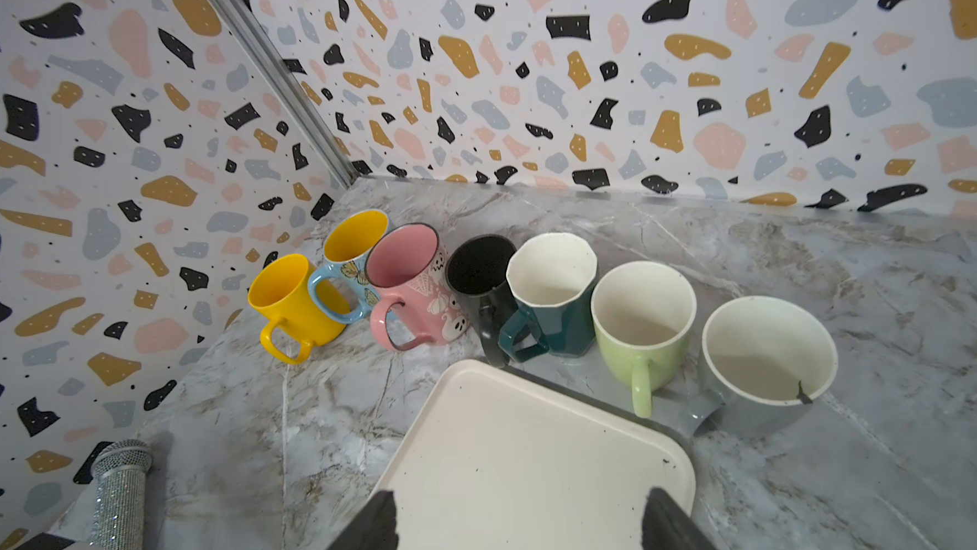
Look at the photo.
> Between the claim that the light green mug @ [644, 303] is further left than the black mug @ [478, 261] and the claim that the black mug @ [478, 261] is further left than the light green mug @ [644, 303], which is correct, the first claim or the second claim?
the second claim
> Suppose the frame were flipped horizontally; would the light green mug @ [644, 303] then be rightward of the black mug @ [478, 261]?
no
